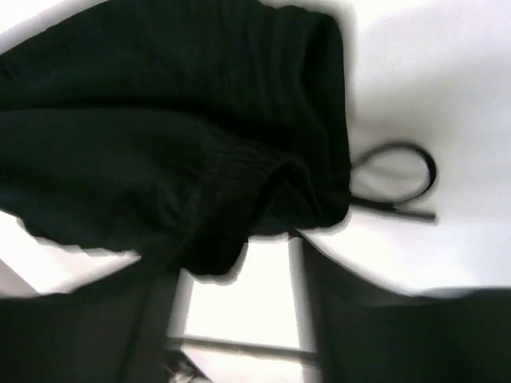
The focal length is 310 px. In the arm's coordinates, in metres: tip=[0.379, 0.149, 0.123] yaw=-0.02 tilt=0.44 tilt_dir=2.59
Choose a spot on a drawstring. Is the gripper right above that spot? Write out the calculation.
Drawstring: pixel (389, 207)
Spot straight below the gripper: (297, 143)
Offset right in the picture ≈ 0.073 m
Offset up in the picture ≈ -0.048 m
Picture right, in the arm's axes = (cos(yaw), sin(yaw)) = (cos(-0.02), sin(-0.02)) = (1.000, -0.020)
Picture up, in the arm's axes = (-sin(yaw), cos(yaw)) = (0.020, 1.000)
Move = offset right × picture right + offset up × picture up = 0.073 × (1.000, -0.020) + (-0.048) × (0.020, 1.000) = (0.072, -0.049) m
Target = tip + move = (0.379, 0.149) + (0.072, -0.049) = (0.451, 0.100) m
Length of the move = √(0.072² + (-0.049)²) = 0.087 m
Lined up (within 0.02 m)? 0.087 ≥ 0.02, so no
